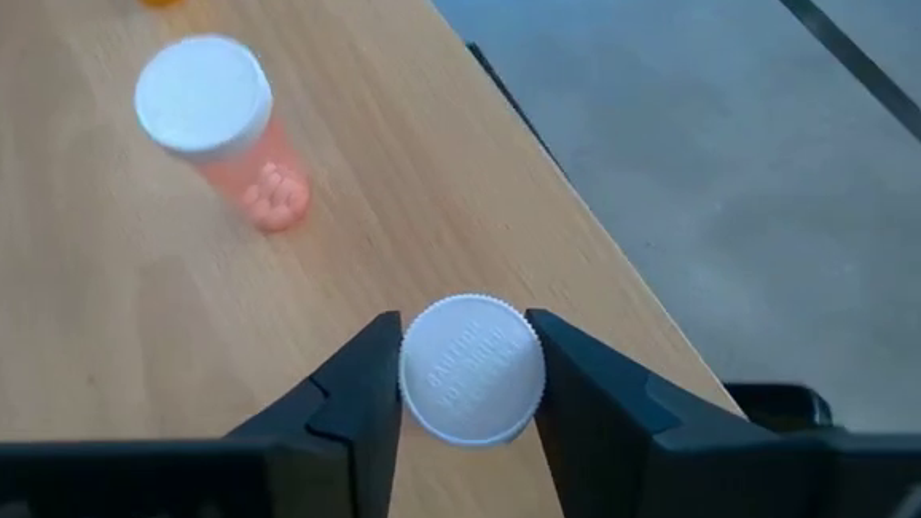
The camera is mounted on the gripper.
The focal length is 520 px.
Operator: Would turning the camera to the left make the pink bottle at [204, 96] drift toward the edge of the frame?
Robot: no
Operator: Of the two sideways gaps around the pink bottle at [204, 96], is the gap to the left border the larger one?
Robot: no
